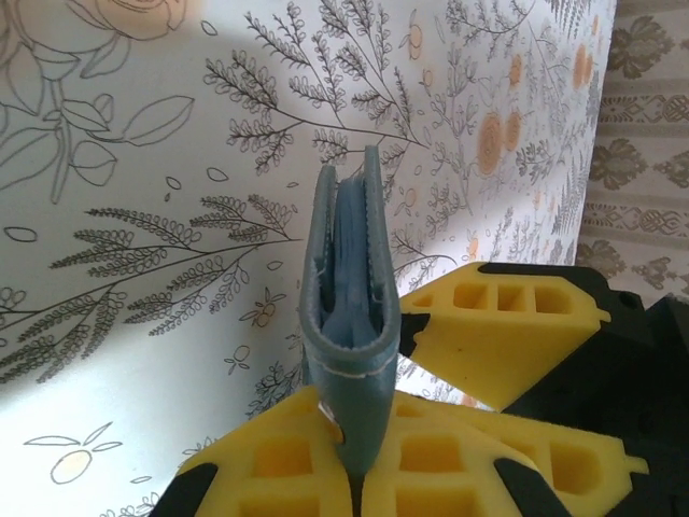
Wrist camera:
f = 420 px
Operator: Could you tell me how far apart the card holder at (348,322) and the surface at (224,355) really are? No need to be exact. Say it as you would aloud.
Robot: eight centimetres
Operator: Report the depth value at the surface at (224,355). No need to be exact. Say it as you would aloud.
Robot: thirteen centimetres
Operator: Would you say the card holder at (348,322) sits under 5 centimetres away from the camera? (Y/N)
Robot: N
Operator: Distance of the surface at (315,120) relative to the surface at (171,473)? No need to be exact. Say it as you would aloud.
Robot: twelve centimetres
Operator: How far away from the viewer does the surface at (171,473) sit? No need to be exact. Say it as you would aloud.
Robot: twelve centimetres
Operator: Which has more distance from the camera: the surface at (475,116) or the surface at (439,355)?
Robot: the surface at (475,116)
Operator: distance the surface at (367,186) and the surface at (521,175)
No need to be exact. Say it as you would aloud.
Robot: twenty-eight centimetres
